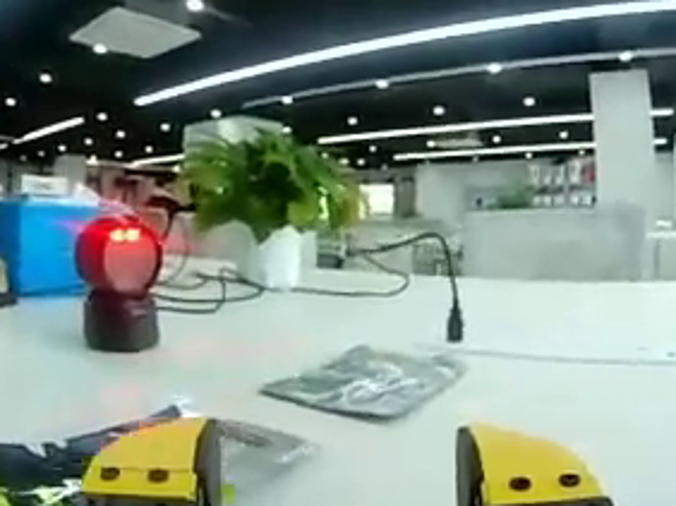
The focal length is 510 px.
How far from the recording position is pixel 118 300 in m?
0.471

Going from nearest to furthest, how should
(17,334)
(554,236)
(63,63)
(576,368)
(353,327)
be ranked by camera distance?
(576,368) < (17,334) < (353,327) < (554,236) < (63,63)

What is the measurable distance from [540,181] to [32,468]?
5.122 meters

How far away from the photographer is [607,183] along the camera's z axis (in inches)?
188.01

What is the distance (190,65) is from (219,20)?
955 mm

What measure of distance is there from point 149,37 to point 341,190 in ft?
12.732

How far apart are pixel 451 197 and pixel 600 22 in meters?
2.293

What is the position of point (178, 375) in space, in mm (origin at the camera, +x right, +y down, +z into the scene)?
(-136, 108, 416)

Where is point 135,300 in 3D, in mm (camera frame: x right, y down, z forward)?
(-202, 52, 481)

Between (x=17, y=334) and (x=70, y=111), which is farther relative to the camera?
(x=70, y=111)

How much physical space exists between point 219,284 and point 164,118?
498.8 cm

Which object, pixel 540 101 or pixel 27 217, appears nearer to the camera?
pixel 27 217

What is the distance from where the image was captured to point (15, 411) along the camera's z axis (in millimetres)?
293

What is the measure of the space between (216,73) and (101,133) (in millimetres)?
1571

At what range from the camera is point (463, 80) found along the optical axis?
496.9 cm

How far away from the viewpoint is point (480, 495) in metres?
0.083

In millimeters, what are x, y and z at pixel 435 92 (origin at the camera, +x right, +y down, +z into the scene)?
(1029, -1688, 5133)

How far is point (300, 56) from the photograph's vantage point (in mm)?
4527

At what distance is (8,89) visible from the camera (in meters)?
5.121

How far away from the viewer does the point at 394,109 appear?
522.3 centimetres

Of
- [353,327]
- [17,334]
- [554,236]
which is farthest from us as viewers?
[554,236]

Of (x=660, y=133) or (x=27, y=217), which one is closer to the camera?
(x=27, y=217)

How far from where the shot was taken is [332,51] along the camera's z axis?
14.574 ft
